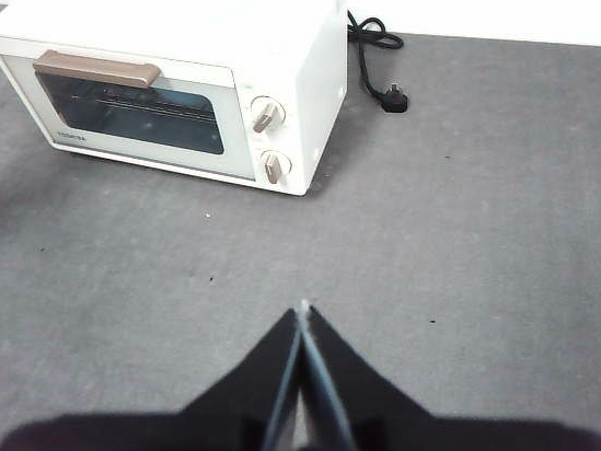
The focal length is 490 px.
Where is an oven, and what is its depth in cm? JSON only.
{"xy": [171, 84], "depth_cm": 51.3}
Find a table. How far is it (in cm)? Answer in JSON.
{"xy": [472, 247], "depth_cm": 56.7}
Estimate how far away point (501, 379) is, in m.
0.475
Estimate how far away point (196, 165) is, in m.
0.614
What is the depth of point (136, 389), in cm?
48.7
